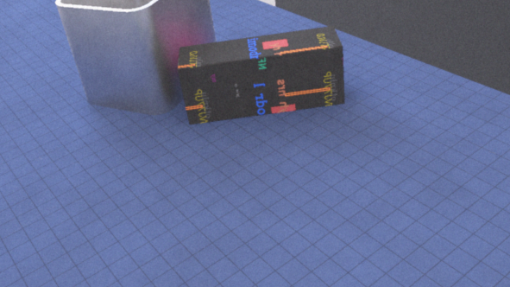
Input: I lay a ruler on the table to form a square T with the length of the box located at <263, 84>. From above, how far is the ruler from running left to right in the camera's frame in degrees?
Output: 89
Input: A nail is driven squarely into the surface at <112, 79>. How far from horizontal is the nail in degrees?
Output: 0
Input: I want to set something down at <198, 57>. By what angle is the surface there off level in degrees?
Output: 0
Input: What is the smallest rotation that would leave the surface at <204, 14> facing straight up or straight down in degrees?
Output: 90
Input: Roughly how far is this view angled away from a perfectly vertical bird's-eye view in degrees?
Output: 54
